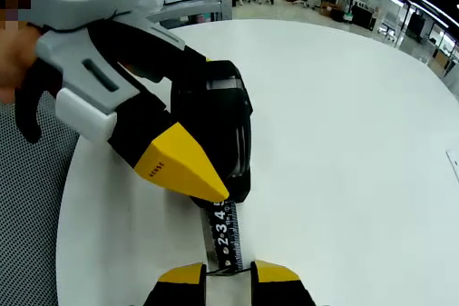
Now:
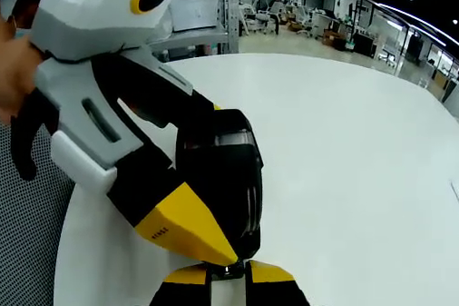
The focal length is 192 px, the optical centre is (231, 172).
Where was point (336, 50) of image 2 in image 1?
[333, 21]
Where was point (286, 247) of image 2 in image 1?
[282, 198]
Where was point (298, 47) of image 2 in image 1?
[295, 17]
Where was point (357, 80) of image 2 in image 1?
[353, 47]
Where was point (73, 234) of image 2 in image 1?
[74, 202]
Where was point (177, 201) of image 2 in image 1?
[171, 137]
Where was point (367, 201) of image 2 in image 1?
[362, 158]
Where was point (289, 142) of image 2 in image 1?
[283, 100]
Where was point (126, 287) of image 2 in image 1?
[127, 246]
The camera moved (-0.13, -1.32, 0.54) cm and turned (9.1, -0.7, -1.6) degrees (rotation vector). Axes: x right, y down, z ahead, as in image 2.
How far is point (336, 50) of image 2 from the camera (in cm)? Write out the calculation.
Same point in image 1: (333, 21)
Lens distortion: too large to triangulate
Estimated depth ≈ 299.8 cm
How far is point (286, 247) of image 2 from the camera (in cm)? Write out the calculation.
Same point in image 1: (282, 198)
Lens distortion: too large to triangulate
Estimated depth ≈ 13.8 cm
